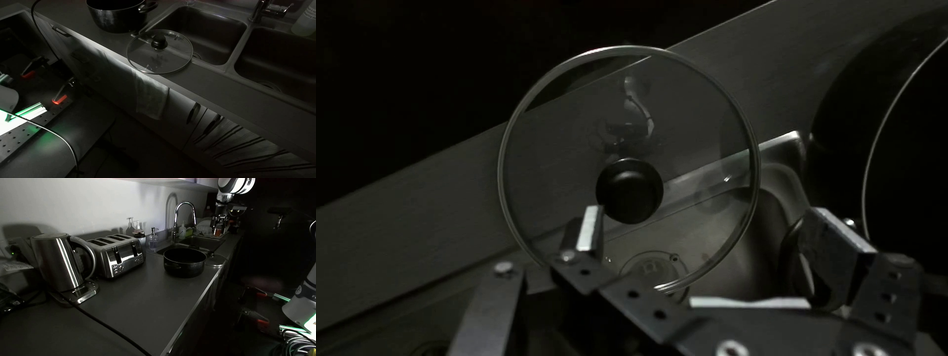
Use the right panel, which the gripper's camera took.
> If I'm looking through this camera, how far away is the single dark round knob located at <630, 192>?
0.291 meters
> What width must the gripper clear to close on the single dark round knob located at <630, 192>?
0.055 meters
